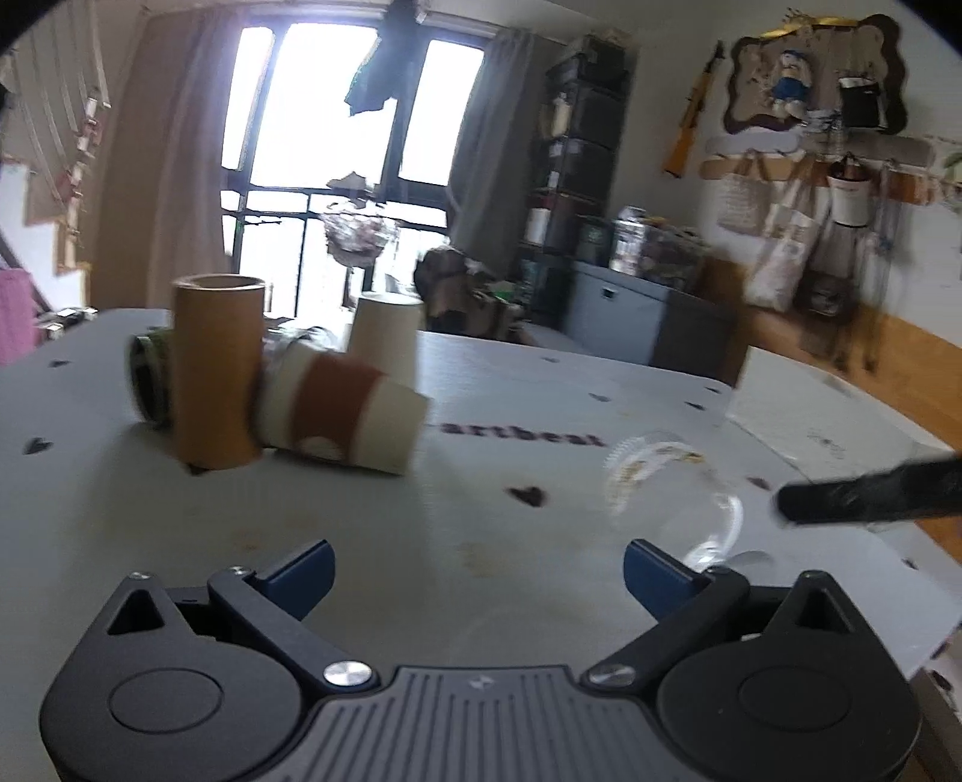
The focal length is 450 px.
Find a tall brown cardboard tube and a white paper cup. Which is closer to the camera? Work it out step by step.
Tall brown cardboard tube: pixel (217, 373), depth ≈ 23.2 cm
White paper cup: pixel (385, 336), depth ≈ 32.4 cm
Depths: 23.2 < 32.4
Closer to the camera: tall brown cardboard tube
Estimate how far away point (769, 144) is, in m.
1.136
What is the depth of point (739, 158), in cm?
129.8
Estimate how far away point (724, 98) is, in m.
1.312
